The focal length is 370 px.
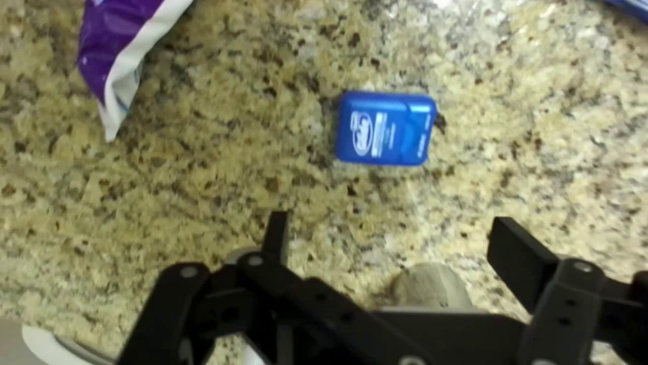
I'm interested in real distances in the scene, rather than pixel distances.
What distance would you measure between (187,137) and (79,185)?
3.22 inches

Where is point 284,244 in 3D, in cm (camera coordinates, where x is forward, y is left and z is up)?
(13.1, 1.4, -2.1)

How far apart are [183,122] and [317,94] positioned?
3.07 inches

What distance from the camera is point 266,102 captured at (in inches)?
7.98

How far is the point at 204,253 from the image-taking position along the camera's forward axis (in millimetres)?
254

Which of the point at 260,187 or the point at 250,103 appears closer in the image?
the point at 250,103

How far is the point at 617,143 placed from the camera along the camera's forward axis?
0.209m

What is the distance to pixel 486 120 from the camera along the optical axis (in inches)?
8.05

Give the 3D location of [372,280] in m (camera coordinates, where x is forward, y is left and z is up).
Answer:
(0.262, -0.034, -0.068)

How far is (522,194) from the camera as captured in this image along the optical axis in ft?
0.744

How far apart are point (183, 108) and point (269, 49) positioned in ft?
0.194

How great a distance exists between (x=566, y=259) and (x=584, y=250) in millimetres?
158

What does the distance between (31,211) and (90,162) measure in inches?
2.47

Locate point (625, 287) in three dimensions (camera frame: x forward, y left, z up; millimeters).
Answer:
(115, -93, -32)

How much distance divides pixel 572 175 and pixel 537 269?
12.3 centimetres

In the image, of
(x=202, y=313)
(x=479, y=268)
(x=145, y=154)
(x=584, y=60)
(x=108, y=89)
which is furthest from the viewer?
(x=479, y=268)

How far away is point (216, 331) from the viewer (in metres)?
0.111

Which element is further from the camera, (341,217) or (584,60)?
(341,217)

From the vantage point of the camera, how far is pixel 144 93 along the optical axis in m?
0.203

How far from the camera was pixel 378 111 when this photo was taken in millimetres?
180

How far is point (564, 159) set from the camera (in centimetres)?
21.5

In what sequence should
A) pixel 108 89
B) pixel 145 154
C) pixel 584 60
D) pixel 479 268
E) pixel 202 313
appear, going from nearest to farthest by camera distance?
pixel 202 313
pixel 108 89
pixel 584 60
pixel 145 154
pixel 479 268

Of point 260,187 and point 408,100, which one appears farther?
point 260,187
